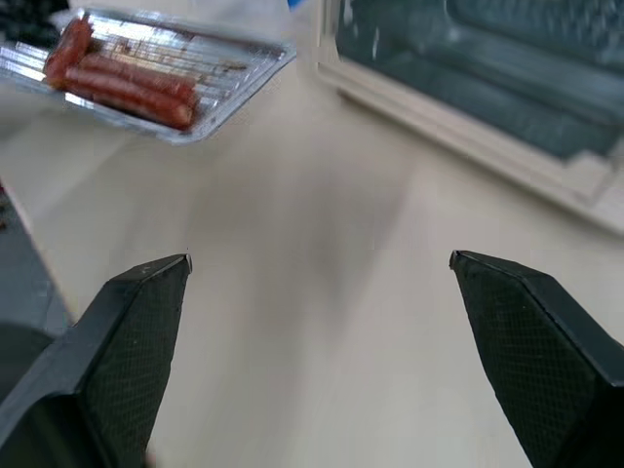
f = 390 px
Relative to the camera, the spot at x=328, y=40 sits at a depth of 0.323 metres.
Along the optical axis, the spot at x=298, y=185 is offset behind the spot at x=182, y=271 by 0.206 metres.
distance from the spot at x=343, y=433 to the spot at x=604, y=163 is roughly 0.218 metres
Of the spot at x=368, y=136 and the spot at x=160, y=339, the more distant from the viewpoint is the spot at x=368, y=136.
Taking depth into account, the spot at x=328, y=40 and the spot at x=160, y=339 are 0.310 metres apart.
